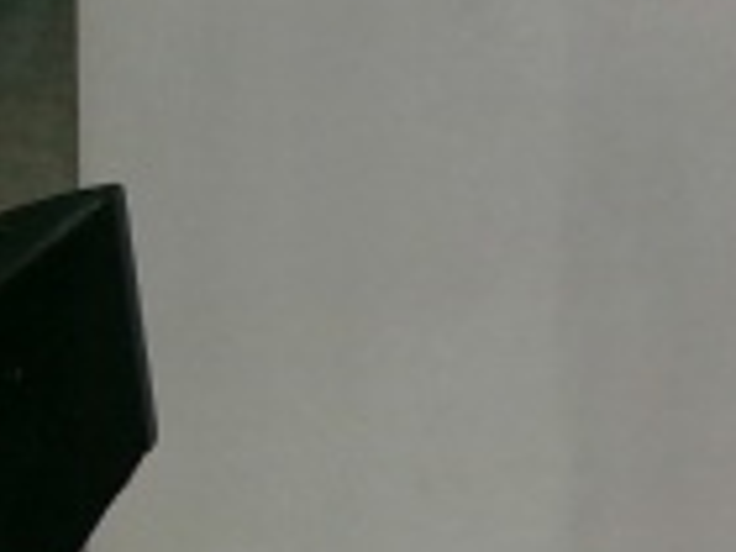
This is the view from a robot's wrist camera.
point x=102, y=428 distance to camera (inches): 3.8
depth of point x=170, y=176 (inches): 9.0
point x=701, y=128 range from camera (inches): 8.0
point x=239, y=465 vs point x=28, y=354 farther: point x=239, y=465
